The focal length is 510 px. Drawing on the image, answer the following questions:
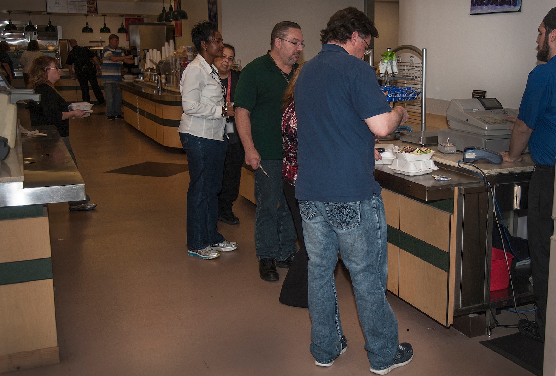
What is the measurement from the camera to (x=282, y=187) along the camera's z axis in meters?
3.23

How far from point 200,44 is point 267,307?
175 centimetres

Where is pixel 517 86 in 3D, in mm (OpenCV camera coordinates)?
(1578, -668, 3379)

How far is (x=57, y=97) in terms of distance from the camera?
438 cm

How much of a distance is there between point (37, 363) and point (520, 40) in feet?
11.0

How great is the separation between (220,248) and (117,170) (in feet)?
10.8

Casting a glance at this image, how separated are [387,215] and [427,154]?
0.46 m

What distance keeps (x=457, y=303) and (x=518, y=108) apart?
60.9 inches

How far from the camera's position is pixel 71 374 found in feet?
7.49

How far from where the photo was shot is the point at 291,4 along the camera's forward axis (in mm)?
8211

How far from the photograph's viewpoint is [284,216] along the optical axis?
342 centimetres

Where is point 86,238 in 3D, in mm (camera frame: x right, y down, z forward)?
(-1539, 408, 4119)

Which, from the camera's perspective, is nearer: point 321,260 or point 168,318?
point 321,260

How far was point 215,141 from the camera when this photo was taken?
3.43 metres

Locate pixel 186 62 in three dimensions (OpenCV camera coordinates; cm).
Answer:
(-129, -176, 723)

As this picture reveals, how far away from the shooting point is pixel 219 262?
360 cm

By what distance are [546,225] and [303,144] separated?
4.17 ft

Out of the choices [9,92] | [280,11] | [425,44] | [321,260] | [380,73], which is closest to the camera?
[321,260]

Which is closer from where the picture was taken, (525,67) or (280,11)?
(525,67)

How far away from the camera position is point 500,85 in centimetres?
352

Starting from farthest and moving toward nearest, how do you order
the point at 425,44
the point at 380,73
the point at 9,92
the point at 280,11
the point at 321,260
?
the point at 280,11 → the point at 425,44 → the point at 380,73 → the point at 9,92 → the point at 321,260

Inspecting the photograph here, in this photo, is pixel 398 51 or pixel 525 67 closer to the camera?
pixel 525 67

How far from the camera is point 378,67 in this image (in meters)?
3.32
